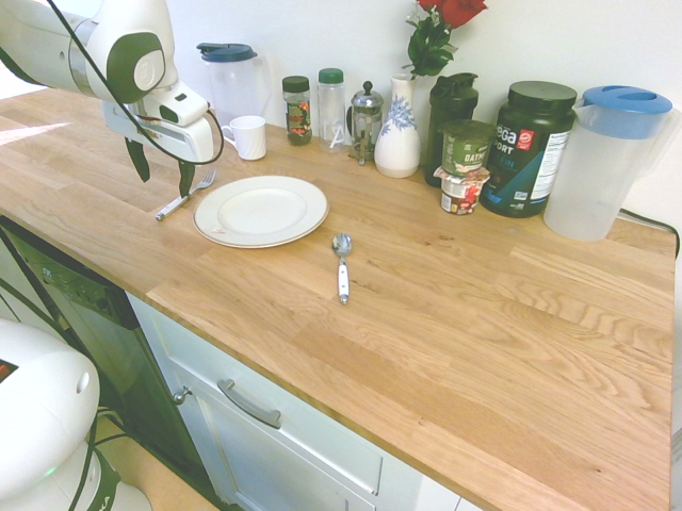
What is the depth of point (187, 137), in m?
0.673
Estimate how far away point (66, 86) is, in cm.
53.7
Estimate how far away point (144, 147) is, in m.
0.761
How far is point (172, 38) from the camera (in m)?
0.608
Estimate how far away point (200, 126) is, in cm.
67.0
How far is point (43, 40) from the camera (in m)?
0.500
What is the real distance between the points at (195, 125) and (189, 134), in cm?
1.9
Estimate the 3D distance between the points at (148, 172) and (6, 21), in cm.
34.3
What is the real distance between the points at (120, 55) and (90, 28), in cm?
4.7
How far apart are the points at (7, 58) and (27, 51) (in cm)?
3.0
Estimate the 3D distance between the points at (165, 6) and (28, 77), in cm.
20.0
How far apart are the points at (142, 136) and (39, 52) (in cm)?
21.3
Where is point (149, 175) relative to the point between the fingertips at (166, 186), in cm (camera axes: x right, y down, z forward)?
-3.4, -2.3, 0.3
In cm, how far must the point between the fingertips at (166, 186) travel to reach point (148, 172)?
4.3
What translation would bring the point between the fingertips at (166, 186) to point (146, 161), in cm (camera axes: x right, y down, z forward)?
-2.9, -4.4, -2.1
